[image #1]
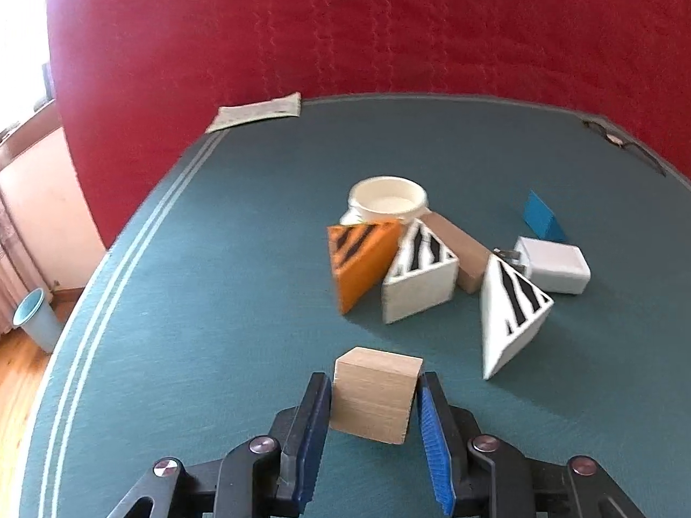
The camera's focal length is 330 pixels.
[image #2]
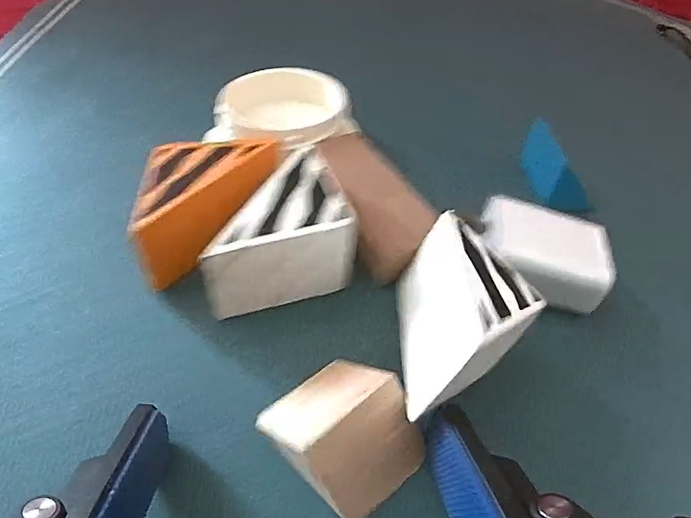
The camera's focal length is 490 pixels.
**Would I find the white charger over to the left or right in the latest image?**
Right.

